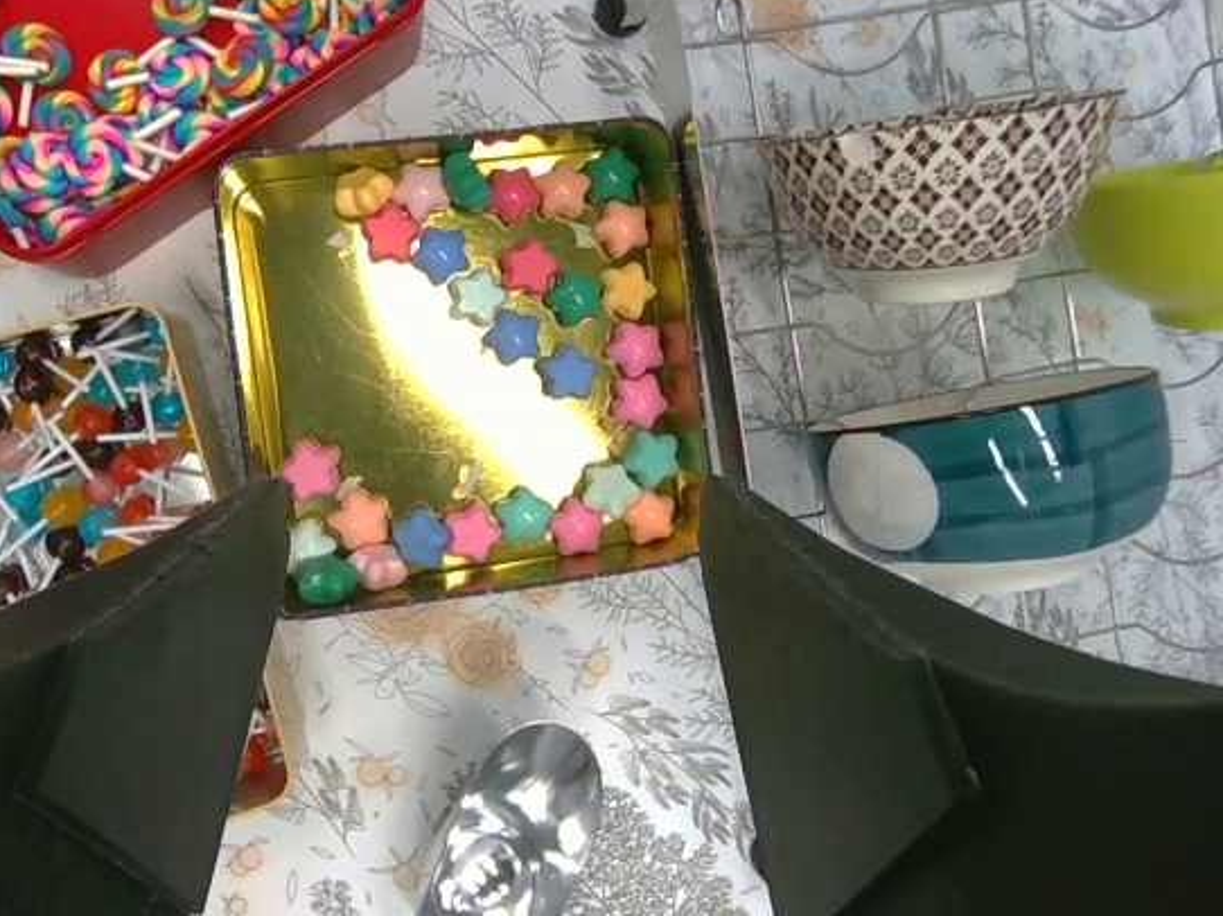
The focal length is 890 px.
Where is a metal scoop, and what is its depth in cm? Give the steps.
Position in the image: (513, 838)
Edges: (453, 806), (587, 854)
Size in the image = sqrt((587 - 453)**2 + (854 - 806)**2) = 142 px
Real size ~ 5.5 cm
Distance = focal length * real size / size in the image = 890 * 5.5 / 142 = 34.5 cm
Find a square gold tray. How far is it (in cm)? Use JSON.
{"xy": [366, 375], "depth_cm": 36.4}
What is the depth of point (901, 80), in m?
0.402
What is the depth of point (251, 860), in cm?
36.6
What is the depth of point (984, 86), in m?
0.407
